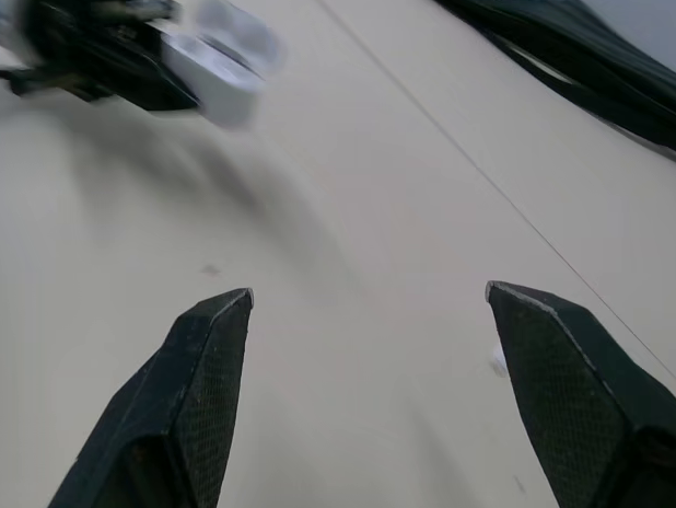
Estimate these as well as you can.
Ranking the surface at (205, 203) and the surface at (177, 360) by depth, the farther comes out as the surface at (205, 203).
The depth of the surface at (205, 345) is 70 mm.
Of the surface at (631, 128) and the surface at (119, 16), the more remote from the camera is the surface at (631, 128).
